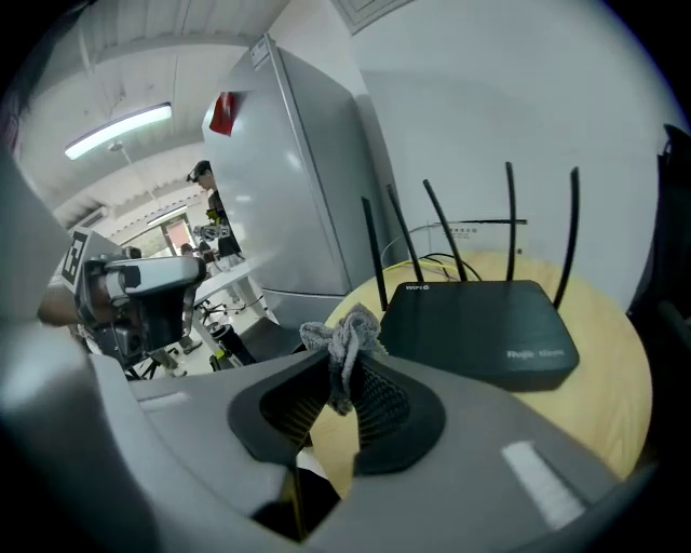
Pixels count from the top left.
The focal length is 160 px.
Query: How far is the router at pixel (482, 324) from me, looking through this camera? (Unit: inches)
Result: approx. 6.2 inches
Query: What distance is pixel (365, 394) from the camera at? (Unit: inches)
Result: approx. 3.2 inches
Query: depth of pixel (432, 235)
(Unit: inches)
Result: approx. 20.1 inches
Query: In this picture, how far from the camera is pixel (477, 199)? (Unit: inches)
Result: approx. 14.4 inches
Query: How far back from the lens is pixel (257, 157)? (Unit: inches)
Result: approx. 14.7 inches
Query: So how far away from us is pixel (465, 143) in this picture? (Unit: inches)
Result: approx. 12.2 inches
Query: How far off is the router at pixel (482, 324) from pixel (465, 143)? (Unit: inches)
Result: approx. 18.3 inches
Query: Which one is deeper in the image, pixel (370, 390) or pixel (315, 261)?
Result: pixel (315, 261)
